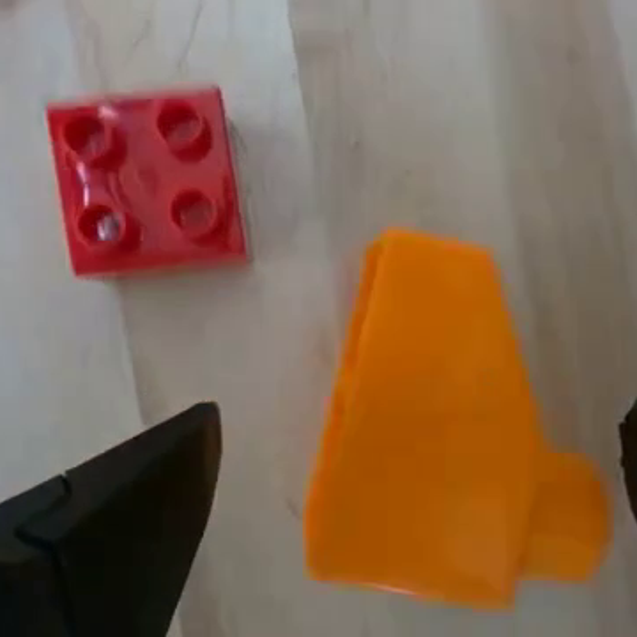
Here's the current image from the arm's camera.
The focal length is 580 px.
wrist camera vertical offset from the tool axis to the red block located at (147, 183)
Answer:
44 millimetres up
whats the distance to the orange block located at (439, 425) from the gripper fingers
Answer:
12 millimetres
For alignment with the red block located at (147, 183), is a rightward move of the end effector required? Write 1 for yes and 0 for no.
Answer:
0
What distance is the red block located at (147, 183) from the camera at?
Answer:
104 millimetres
